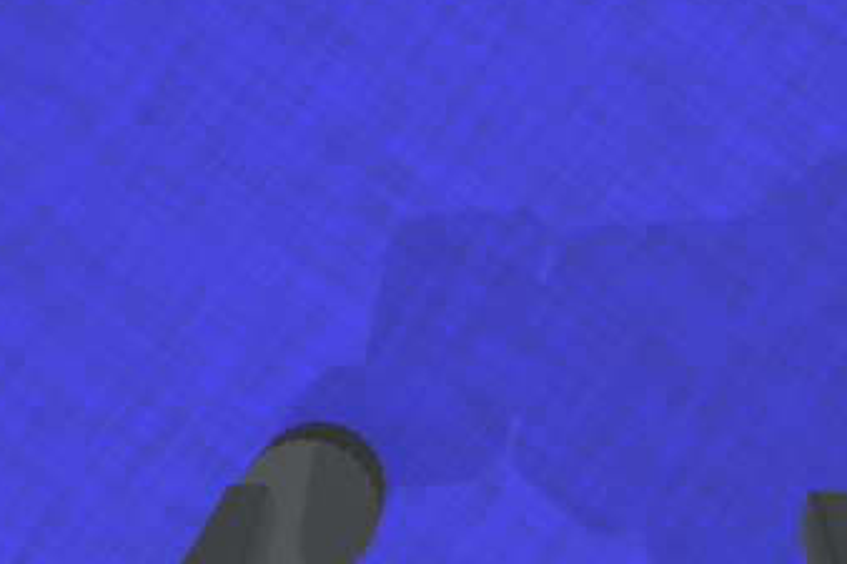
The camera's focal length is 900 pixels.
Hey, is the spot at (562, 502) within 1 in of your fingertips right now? no
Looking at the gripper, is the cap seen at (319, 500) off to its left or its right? left
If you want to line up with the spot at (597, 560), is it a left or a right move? right
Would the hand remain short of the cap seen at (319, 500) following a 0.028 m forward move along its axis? no
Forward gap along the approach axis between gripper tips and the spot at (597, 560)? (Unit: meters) 0.020 m
